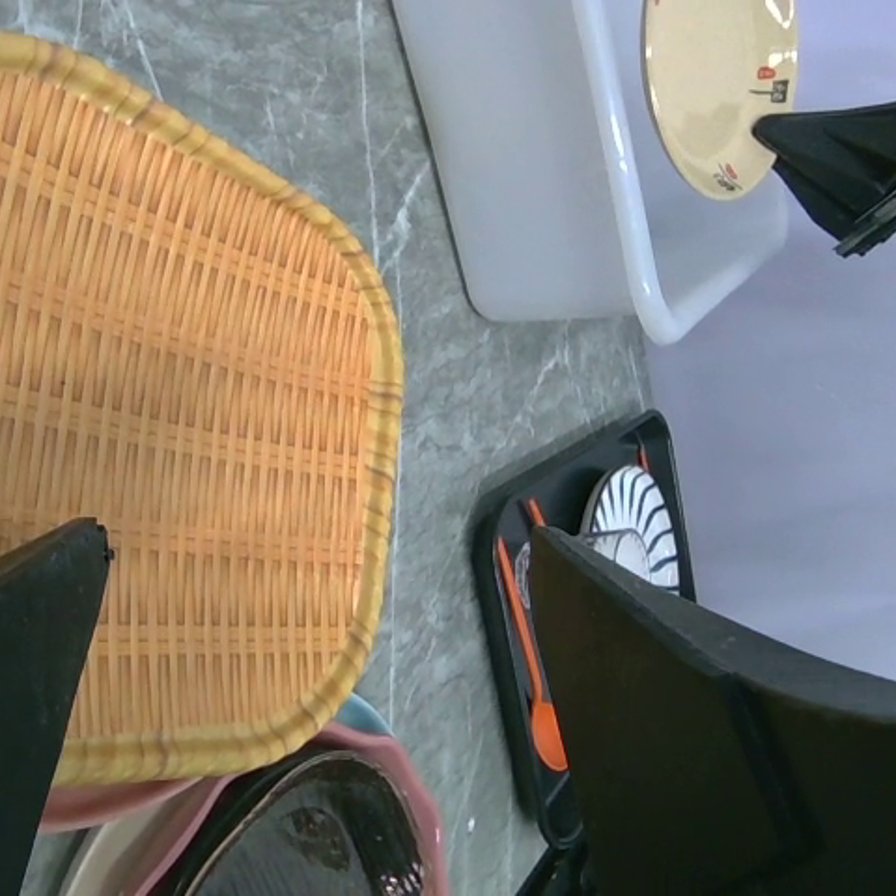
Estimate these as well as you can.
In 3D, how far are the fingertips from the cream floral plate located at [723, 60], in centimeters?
42.3 cm

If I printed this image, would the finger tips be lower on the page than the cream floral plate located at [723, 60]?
yes

